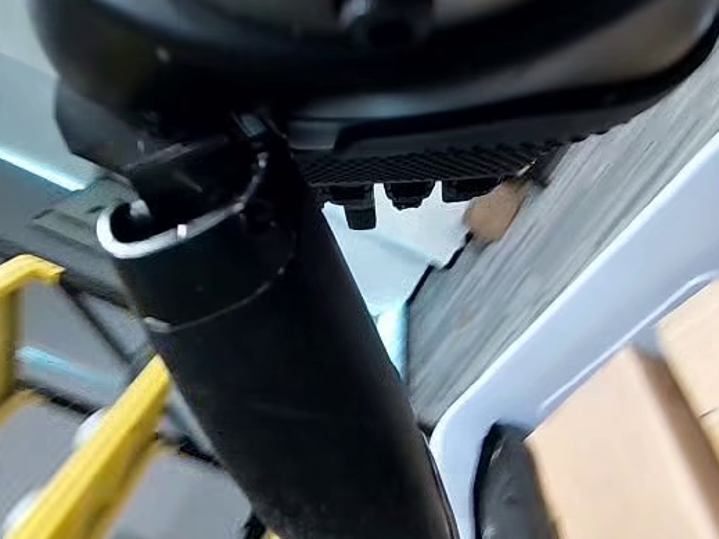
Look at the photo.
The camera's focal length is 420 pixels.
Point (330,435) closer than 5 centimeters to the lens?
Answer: No.
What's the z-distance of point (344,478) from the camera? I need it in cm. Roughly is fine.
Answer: Approximately 7 centimeters.
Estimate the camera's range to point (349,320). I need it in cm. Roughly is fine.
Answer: Approximately 6 centimeters.
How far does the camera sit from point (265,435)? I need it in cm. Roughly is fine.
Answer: Approximately 6 centimeters.
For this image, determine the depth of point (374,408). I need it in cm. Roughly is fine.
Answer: Approximately 7 centimeters.
